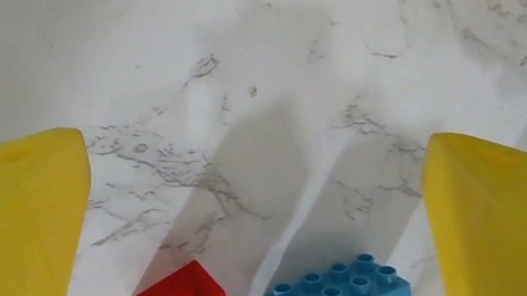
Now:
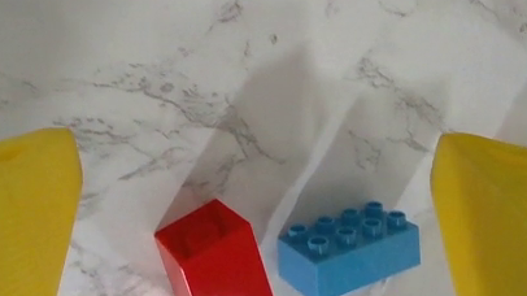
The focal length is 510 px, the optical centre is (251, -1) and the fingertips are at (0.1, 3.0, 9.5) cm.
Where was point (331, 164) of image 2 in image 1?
[318, 217]
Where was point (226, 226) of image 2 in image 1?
[203, 292]
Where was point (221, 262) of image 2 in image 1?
out of view
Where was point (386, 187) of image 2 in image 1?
[378, 238]
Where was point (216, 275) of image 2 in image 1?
out of view
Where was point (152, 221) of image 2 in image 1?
[128, 287]
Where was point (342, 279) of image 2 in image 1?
out of view
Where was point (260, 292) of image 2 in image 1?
out of view
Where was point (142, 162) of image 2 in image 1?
[116, 227]
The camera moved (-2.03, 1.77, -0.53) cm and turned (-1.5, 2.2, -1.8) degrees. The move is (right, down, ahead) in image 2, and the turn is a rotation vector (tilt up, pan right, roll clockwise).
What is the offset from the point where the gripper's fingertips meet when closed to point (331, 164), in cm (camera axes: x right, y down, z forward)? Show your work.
In image 1: (318, 217)
Lens distortion: small
Corrected for the turn = (318, 217) rotated by (1.5, -2.2, 1.8) degrees = (291, 202)
Parallax in x = 291 - 331 = -40 px
Pixels from centre = 291 - 251 = 40 px
Depth = (focal length * move right - pixels from centre * move ahead) / parallax = (510 * (-2.03) - 40 * (-0.53)) / (-40) = (-1035.3 - (-21.2)) / (-40) = -1014.1 / (-40) = 25.4 cm
Right of the camera = (x - centre x) * depth / focal length = (331 - 251) * 25.4 / 510 = 4.0 cm
Down from the camera = (y - centre y) * depth / focal length = (164 - (-1)) * 25.4 / 510 = 8.2 cm
From the fingertips = (right, down, depth) - fingertips = (4.0, 8.2, 25.4) - (0.1, 3.0, 9.5) = (3.9, 5.2, 15.9) cm
Is that point where the fingertips would close? no
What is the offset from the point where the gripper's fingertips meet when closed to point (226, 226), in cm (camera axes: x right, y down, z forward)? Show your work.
In image 1: (203, 292)
Lens distortion: small
Corrected for the turn = (203, 292) rotated by (1.5, -2.2, 1.8) degrees = (175, 274)
Parallax in x = 175 - 226 = -51 px
Pixels from centre = 175 - 251 = -76 px
Depth = (focal length * move right - pixels from centre * move ahead) / parallax = (510 * (-2.03) - (-76) * (-0.53)) / (-51) = (-1035.3 - 40.28) / (-51) = -1075.58 / (-51) = 21.1 cm
Right of the camera = (x - centre x) * depth / focal length = (226 - 251) * 21.1 / 510 = -1.0 cm
Down from the camera = (y - centre y) * depth / focal length = (226 - (-1)) * 21.1 / 510 = 9.4 cm
From the fingertips = (right, down, depth) - fingertips = (-1.0, 9.4, 21.1) - (0.1, 3.0, 9.5) = (-1.1, 6.4, 11.6) cm
Is that point where the fingertips would close? no
